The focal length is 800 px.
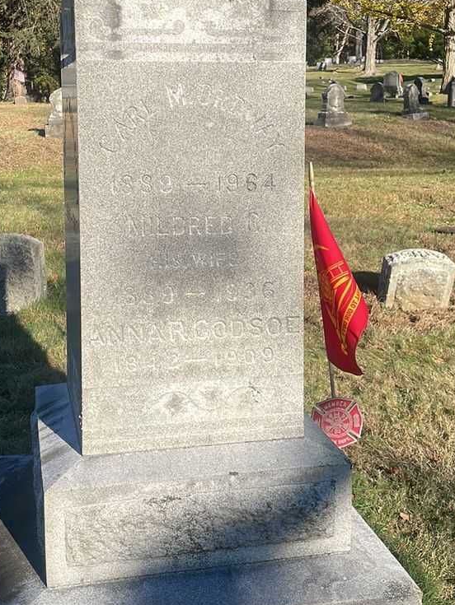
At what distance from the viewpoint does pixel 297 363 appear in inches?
109

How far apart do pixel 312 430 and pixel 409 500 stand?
1247 mm

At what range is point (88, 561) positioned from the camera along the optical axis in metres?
2.58

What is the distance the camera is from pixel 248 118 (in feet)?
8.31

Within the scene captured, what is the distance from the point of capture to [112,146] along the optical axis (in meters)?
2.44

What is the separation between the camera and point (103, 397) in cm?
262

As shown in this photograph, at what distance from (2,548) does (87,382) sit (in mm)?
784

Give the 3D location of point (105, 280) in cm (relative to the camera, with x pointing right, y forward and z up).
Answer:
(-39, 254, 7)

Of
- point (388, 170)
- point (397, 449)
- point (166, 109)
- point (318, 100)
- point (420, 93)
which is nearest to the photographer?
point (166, 109)

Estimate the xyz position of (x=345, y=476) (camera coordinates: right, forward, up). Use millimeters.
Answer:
(403, 2747, -593)

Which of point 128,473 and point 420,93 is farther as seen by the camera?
point 420,93

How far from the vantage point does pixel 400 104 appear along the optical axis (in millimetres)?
28452

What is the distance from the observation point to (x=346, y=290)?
12.4ft

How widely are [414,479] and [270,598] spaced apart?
1756 millimetres

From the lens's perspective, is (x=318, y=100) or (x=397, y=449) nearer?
(x=397, y=449)

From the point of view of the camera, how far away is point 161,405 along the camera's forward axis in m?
2.68

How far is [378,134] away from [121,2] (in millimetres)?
19230

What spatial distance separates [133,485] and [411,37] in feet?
152

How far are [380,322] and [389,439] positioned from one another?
7.77 feet

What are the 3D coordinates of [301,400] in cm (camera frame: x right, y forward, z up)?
(26, 282, -34)

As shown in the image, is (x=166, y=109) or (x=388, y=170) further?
(x=388, y=170)

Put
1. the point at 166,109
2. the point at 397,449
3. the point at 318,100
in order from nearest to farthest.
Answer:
1. the point at 166,109
2. the point at 397,449
3. the point at 318,100

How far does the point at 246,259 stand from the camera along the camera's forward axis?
265 centimetres
